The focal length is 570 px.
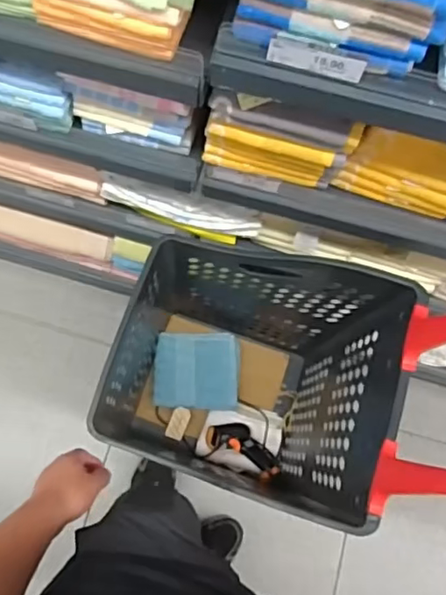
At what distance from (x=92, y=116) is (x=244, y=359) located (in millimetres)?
787

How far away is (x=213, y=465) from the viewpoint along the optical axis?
4.519 ft

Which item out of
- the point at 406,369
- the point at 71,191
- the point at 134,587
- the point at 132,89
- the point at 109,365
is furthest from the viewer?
the point at 71,191

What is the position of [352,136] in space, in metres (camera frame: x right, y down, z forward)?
(0.162, -0.203, 0.727)

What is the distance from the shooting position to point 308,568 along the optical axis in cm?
150.1

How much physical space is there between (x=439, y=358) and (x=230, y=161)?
2.917ft

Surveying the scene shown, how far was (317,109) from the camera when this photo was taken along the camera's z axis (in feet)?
2.250

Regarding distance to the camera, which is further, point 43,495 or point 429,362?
point 429,362

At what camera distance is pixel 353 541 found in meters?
1.486

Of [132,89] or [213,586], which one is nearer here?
[213,586]

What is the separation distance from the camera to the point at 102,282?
1.451 metres

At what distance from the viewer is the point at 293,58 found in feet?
2.005

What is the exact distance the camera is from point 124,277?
4.632 feet

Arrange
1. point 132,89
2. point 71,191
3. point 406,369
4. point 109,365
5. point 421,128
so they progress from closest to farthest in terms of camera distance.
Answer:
point 421,128 < point 132,89 < point 406,369 < point 109,365 < point 71,191

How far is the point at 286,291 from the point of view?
3.768 feet

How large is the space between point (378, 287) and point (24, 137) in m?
0.672

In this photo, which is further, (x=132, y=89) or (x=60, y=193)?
(x=60, y=193)

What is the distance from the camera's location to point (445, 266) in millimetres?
1105

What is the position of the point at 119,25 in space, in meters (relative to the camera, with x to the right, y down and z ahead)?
(-0.119, -0.311, 0.646)

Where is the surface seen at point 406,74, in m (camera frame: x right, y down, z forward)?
(0.196, -0.240, 0.623)

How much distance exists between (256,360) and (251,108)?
0.858 metres

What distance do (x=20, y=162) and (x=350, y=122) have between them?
0.708 m

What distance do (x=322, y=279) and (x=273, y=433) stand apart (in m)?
0.494
